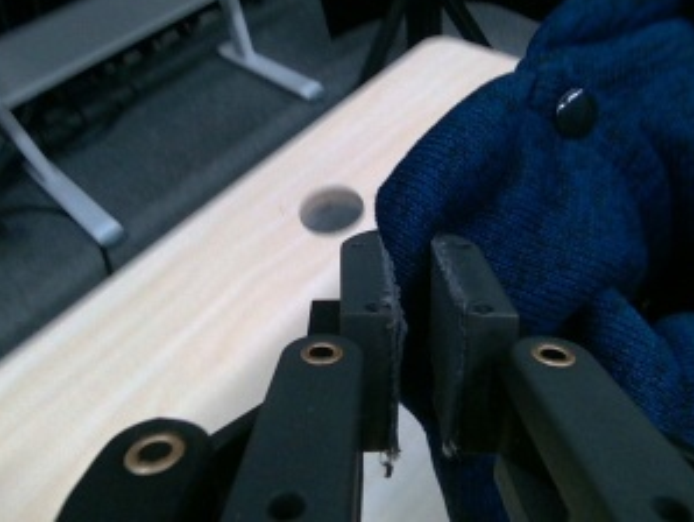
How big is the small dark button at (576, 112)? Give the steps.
Real size ≈ 1.2 cm
Edges: (570, 135), (582, 90)
Apparent size = √((582 - 570)² + (135 - 90)²) = 47 px
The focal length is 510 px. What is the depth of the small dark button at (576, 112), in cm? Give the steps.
Distance = focal length · real size / apparent size = 510 · 1.2 / 47 = 13.0 cm
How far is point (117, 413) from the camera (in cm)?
30.3
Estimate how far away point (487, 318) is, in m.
0.074
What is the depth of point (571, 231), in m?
0.124
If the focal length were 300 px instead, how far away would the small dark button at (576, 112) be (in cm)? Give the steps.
Distance = focal length · real size / apparent size = 300 · 1.2 / 47 = 7.7 cm
